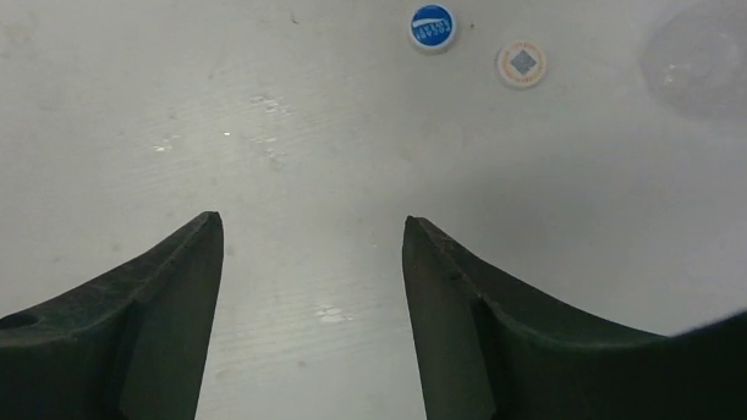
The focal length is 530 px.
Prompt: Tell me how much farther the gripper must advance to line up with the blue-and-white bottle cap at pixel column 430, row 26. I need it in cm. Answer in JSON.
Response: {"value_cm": 18}

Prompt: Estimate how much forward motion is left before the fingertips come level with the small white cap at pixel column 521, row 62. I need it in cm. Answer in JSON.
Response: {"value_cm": 16}

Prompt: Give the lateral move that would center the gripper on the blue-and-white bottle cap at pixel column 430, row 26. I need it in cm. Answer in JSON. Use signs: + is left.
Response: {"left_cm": -7}

